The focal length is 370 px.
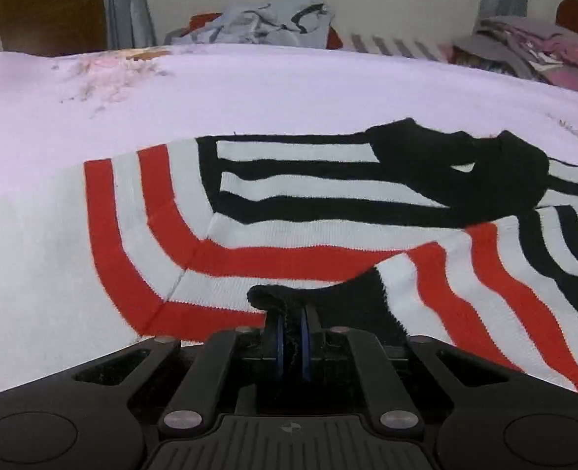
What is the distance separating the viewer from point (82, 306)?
156 millimetres

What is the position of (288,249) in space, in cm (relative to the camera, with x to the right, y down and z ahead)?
(0.0, 0.8, 18.8)

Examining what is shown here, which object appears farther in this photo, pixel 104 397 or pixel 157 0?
pixel 157 0

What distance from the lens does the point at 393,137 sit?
0.874 feet

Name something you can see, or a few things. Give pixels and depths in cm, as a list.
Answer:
- pale lilac sheet (292, 96): 32.3 cm
- small knitted sweater (60, 278): 16.6 cm

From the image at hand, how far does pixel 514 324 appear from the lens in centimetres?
14.8

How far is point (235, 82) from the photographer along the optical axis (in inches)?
13.69

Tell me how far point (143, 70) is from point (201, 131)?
0.624 feet

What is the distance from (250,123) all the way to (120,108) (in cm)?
13.7

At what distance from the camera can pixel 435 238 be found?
0.194 meters

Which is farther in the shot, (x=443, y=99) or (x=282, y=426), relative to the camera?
(x=443, y=99)

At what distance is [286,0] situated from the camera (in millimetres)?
1283

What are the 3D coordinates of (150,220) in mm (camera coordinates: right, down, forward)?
(-79, -8, 199)

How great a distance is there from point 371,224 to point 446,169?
8.5cm

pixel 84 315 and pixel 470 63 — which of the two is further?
pixel 470 63

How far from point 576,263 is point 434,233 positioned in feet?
0.322

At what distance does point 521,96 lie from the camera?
0.365m

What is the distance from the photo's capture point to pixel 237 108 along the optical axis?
0.305 meters
